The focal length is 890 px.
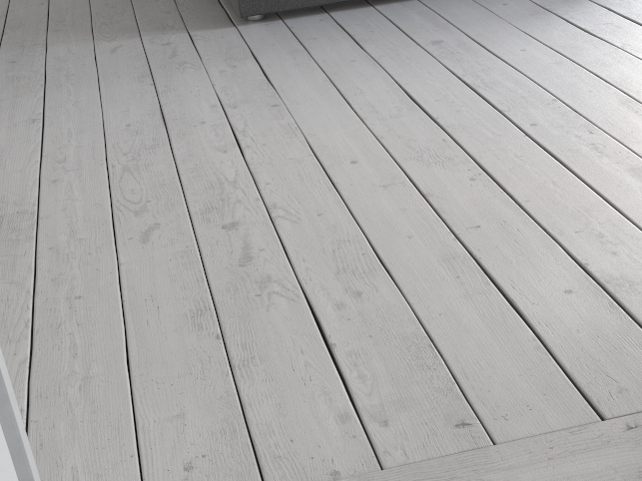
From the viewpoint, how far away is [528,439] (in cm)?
133

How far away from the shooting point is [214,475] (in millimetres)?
1303

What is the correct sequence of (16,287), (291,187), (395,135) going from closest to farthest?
(16,287)
(291,187)
(395,135)

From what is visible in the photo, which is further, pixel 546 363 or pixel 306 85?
pixel 306 85

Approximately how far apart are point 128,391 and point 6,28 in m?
2.43

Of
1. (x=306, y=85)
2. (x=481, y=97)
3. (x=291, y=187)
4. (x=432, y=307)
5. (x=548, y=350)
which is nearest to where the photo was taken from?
(x=548, y=350)

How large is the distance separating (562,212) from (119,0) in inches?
95.5

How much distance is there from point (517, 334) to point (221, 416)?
20.9 inches

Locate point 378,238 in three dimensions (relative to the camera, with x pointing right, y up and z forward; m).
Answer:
(0.12, 0.01, 1.86)

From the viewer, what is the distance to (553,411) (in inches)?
54.4

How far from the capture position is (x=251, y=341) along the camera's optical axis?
62.2 inches

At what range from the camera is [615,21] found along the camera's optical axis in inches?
117

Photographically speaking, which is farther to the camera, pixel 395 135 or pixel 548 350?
pixel 395 135

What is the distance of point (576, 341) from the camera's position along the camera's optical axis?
60.1 inches

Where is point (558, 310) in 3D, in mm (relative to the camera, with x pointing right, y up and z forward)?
(420, -124, 1602)

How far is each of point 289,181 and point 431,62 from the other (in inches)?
34.0

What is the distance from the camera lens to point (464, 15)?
3.14 meters

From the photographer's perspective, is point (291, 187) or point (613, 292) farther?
point (291, 187)

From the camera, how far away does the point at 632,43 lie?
2763mm

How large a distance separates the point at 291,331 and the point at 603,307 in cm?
56

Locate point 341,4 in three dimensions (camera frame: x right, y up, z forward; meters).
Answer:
(0.08, 0.90, 3.37)

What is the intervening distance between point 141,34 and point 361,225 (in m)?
1.67

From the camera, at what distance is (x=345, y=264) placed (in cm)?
178
